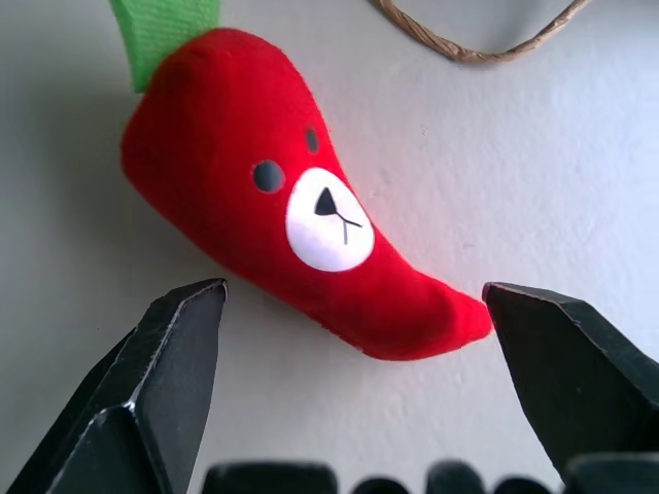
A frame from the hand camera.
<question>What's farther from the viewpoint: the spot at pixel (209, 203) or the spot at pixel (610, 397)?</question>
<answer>the spot at pixel (209, 203)</answer>
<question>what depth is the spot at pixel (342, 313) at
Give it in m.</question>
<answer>0.106 metres</answer>
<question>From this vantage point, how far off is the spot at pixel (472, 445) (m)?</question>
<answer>0.139 metres</answer>
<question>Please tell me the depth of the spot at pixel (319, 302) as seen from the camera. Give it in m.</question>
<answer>0.105 metres</answer>
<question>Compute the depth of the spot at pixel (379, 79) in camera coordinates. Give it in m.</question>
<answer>0.142 metres</answer>
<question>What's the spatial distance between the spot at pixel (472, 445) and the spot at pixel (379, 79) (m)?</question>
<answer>0.131 metres</answer>
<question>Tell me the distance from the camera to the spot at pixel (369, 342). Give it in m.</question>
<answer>0.112 metres</answer>
